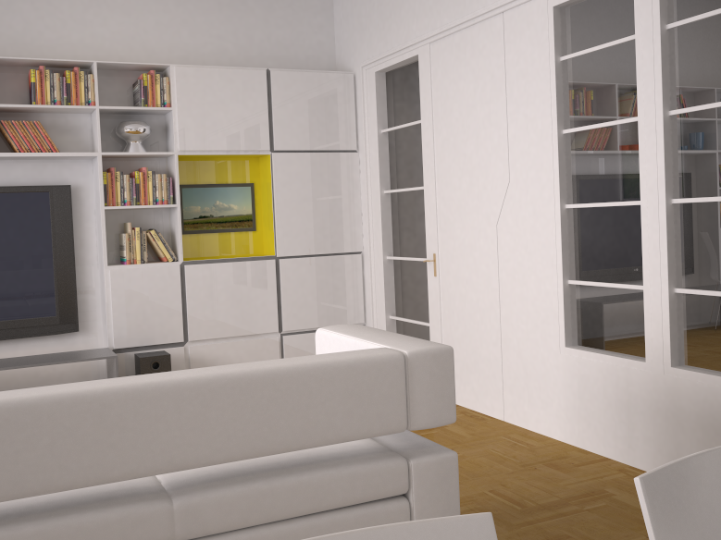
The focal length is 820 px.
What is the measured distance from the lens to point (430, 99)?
219 inches

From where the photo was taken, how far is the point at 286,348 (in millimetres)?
6496

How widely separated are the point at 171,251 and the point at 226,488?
157 inches

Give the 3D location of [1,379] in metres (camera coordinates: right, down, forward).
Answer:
(-2.55, 0.78, 5.92)

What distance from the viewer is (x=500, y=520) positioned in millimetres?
3438

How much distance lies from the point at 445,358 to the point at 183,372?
0.84 meters

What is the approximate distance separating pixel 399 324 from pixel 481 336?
1520mm

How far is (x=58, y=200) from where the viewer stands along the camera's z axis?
5.95m

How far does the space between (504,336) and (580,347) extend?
2.12ft

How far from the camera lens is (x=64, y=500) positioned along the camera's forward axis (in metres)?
2.34

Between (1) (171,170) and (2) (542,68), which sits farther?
(1) (171,170)

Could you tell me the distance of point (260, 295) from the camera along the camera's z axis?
6388mm

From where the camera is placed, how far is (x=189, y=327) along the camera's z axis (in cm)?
617

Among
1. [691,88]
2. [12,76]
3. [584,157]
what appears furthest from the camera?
[12,76]

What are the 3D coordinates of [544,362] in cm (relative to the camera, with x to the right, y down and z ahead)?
(104, 53, 463)

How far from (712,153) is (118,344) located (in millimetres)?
4208

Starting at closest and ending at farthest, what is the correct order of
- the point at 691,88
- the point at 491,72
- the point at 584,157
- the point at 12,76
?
the point at 691,88, the point at 584,157, the point at 491,72, the point at 12,76

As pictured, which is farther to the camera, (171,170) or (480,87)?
(171,170)

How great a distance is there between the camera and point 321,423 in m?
2.50

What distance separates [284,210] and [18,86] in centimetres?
211

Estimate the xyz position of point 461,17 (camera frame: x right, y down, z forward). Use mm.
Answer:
(642, -1611, 5162)

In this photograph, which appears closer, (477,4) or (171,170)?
(477,4)

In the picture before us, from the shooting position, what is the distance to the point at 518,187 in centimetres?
474
